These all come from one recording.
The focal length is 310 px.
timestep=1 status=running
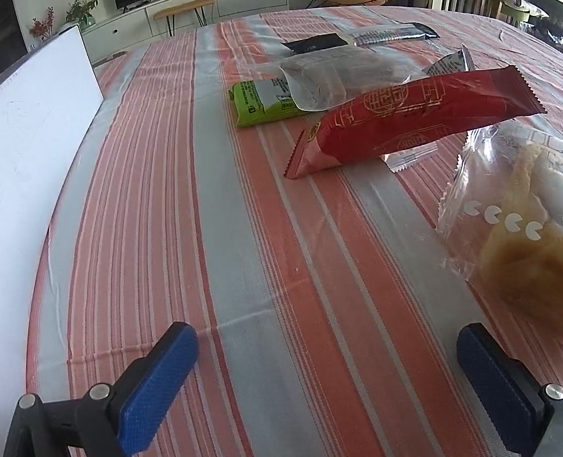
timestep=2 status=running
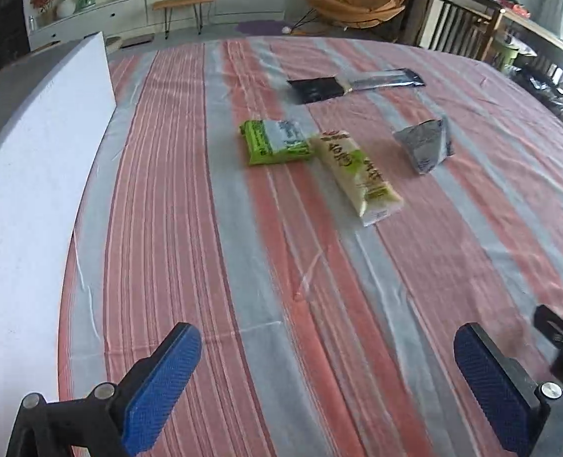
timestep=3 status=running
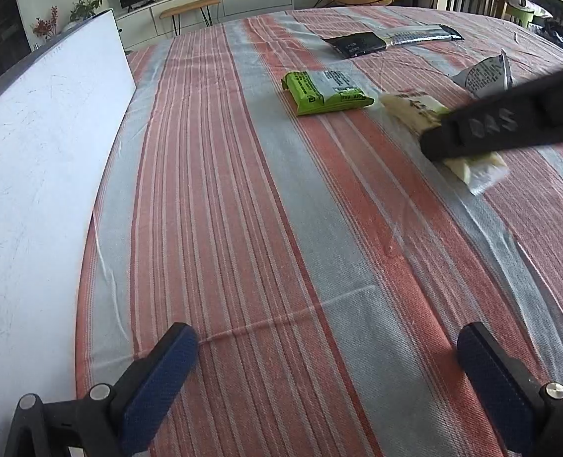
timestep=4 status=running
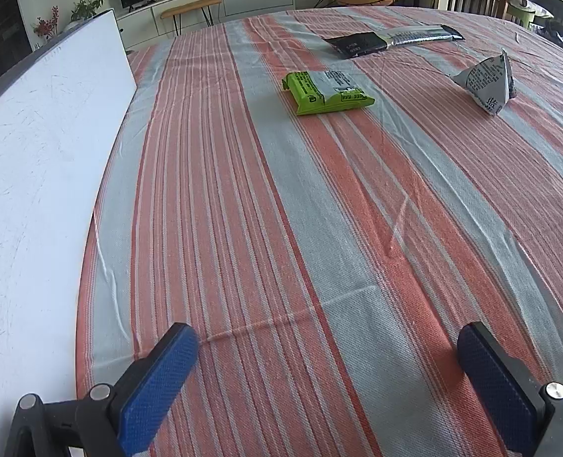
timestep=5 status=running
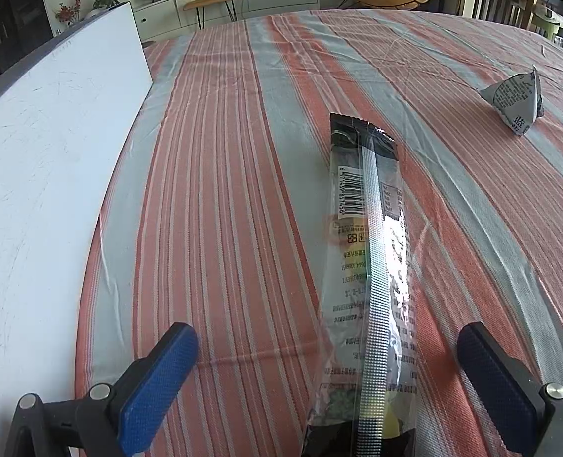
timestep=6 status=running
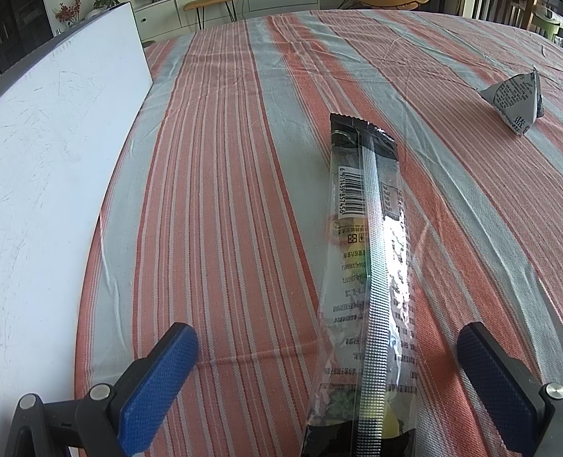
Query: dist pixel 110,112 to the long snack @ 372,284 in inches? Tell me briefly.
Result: 8.3 in
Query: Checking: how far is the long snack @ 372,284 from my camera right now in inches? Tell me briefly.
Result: Around 4.0 in.
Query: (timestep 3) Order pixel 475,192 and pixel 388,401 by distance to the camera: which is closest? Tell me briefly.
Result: Closer: pixel 388,401
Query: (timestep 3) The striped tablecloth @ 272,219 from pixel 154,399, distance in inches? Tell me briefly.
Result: Straight line: 3.8 in.
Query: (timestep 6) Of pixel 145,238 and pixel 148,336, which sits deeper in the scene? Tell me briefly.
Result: pixel 145,238
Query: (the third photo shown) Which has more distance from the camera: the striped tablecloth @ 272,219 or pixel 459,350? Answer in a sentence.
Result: The striped tablecloth @ 272,219 is farther.
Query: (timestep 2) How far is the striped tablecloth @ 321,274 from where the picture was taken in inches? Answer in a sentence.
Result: The striped tablecloth @ 321,274 sits about 7.2 in away.
